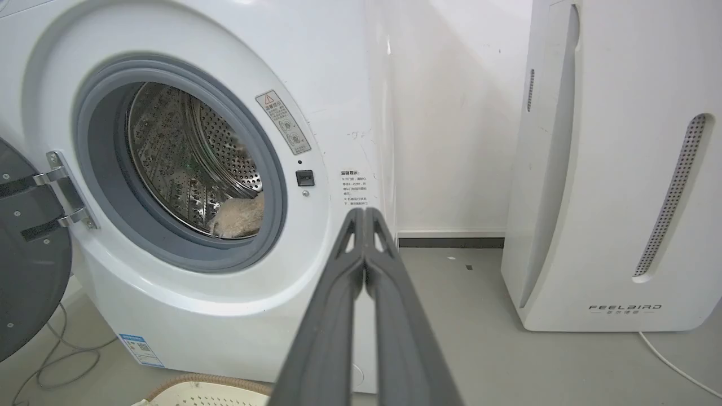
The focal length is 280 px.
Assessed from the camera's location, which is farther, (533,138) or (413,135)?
(413,135)

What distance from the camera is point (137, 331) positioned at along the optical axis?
57.3 cm

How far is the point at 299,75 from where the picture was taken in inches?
11.54

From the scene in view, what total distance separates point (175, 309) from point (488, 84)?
890mm

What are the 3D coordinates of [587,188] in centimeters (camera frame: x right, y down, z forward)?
(37.8, -2.2, 45.1)

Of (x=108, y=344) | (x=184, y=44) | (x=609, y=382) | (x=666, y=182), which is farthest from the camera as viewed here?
(x=108, y=344)

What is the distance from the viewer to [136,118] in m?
0.476

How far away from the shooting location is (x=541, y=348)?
2.004 feet

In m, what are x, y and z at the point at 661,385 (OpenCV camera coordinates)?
(0.595, 0.364, 0.501)

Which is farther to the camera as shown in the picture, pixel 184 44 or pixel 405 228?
pixel 405 228

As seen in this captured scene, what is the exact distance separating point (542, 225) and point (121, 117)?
0.785 m

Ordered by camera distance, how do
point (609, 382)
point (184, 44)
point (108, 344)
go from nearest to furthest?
1. point (184, 44)
2. point (609, 382)
3. point (108, 344)

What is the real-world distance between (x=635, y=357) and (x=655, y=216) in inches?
13.29

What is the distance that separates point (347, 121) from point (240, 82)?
13.9cm

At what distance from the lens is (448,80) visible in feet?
2.456

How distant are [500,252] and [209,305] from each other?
85.0 centimetres

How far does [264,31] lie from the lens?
280mm

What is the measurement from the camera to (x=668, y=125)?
39.0 centimetres

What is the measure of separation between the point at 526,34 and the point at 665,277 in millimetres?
620

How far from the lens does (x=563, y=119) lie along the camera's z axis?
0.450 meters

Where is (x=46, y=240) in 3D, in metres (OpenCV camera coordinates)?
(-0.493, 0.062, 0.414)

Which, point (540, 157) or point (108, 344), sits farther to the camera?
point (108, 344)

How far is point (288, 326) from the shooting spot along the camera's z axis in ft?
1.579
